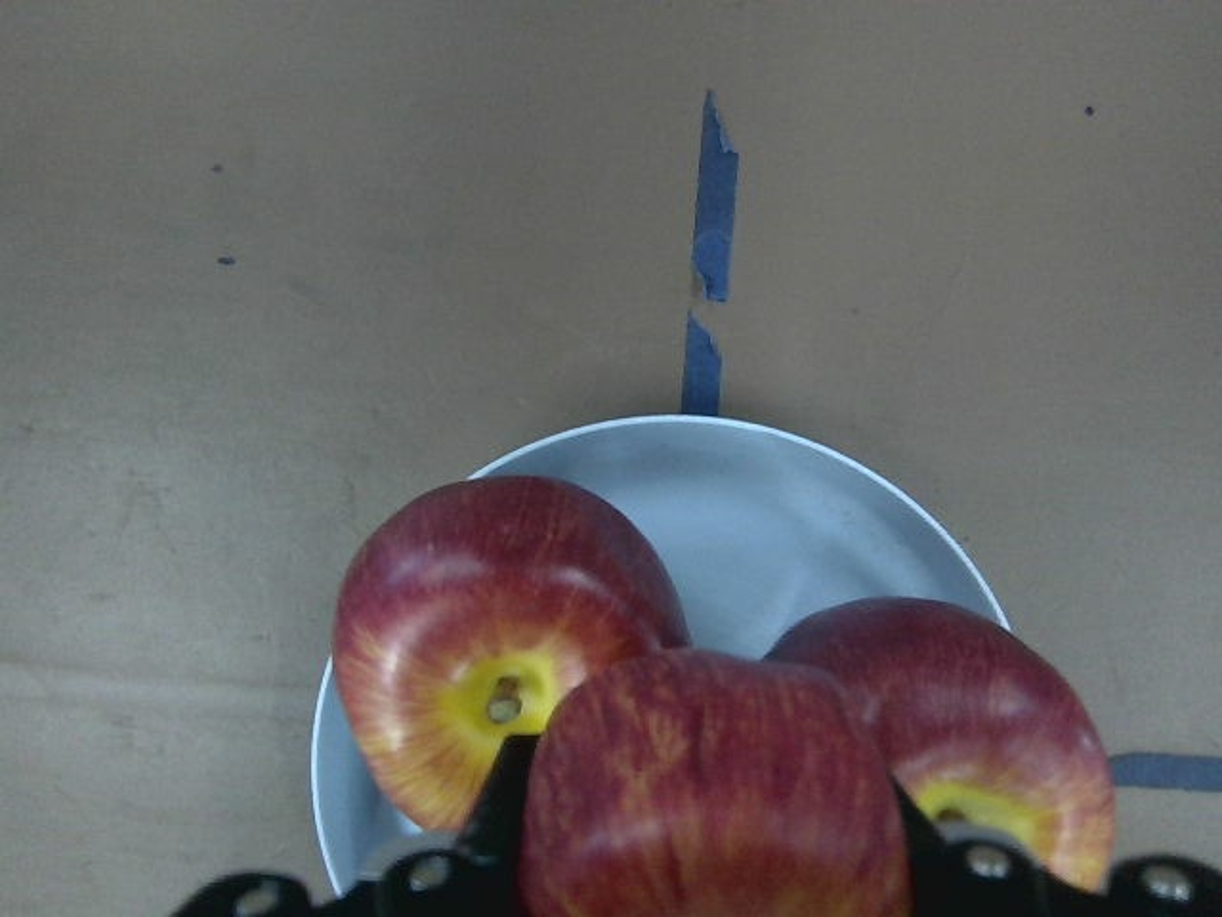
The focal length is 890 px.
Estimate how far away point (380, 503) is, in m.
0.236
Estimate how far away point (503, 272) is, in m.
0.230
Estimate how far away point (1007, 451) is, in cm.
23.2
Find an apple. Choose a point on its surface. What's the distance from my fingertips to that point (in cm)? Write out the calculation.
Where the fingertips would meet: at (680, 778), depth ≈ 16.0 cm
Apple: at (499, 591), depth ≈ 16.6 cm
Ahead = object depth − fingertip depth = 16.6 − 16.0 = 0.6 cm
Right of the fingertips ≈ -3.3 cm
Down from the fingertips ≈ -3.3 cm
Straight-line distance = √(ahead² + right² + down²) = √(0.6² + (-3.3)² + (-3.3)²) = 4.7 cm
